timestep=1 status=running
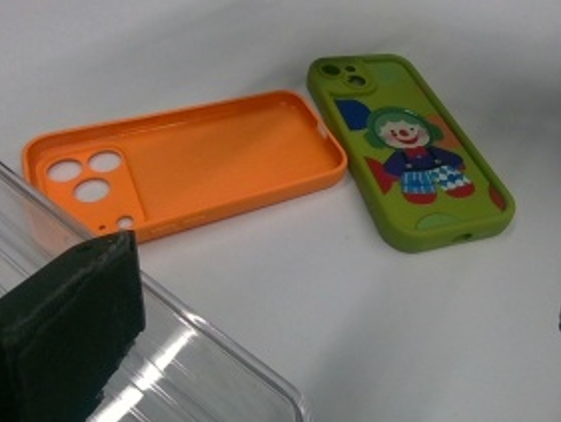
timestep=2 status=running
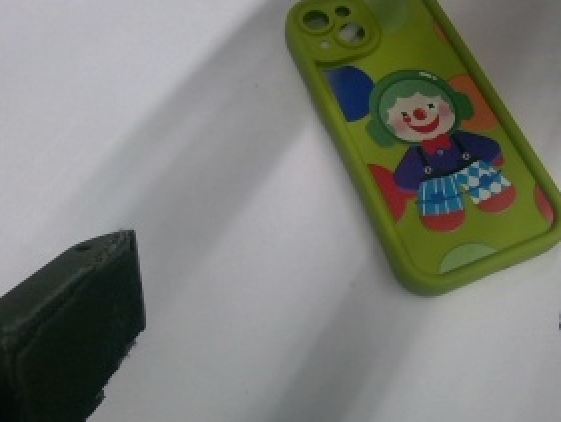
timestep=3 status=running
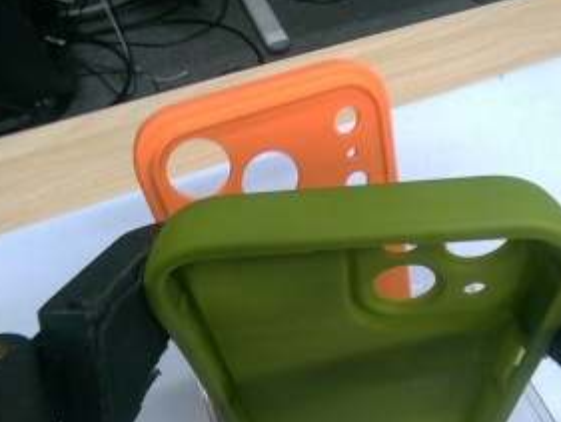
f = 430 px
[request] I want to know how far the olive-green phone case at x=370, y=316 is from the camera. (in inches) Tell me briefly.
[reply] Looks like 3.5 inches.
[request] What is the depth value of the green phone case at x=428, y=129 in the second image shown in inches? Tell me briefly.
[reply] About 7.3 inches from the camera.
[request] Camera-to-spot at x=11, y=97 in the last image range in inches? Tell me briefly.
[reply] Somewhere near 45.5 inches.
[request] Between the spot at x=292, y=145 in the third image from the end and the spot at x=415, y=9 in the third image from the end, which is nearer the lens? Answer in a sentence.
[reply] The spot at x=292, y=145 in the third image from the end is the nearer one.
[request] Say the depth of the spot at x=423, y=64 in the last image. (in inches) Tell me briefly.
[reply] Approximately 13.6 inches.
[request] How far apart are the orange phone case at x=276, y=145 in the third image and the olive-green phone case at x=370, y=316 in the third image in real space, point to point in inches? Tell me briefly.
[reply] About 2.2 inches, straight-line.
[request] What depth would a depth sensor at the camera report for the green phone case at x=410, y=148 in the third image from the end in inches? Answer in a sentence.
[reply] The green phone case at x=410, y=148 in the third image from the end sits about 9.5 inches away.
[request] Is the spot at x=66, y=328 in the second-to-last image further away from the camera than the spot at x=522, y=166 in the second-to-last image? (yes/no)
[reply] no
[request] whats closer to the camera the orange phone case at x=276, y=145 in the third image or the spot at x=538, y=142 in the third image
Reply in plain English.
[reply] Closer: the orange phone case at x=276, y=145 in the third image
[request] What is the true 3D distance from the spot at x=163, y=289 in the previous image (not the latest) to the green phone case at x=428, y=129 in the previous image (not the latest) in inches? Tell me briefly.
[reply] Around 5.1 inches.
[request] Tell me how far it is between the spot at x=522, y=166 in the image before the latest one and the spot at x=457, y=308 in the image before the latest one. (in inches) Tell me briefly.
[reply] Just about 2.6 inches.
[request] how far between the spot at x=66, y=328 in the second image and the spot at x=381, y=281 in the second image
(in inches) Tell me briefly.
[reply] Around 5.1 inches, point to point.
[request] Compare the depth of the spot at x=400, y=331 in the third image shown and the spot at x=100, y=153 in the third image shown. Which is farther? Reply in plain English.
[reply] The spot at x=100, y=153 in the third image shown, I'd say.
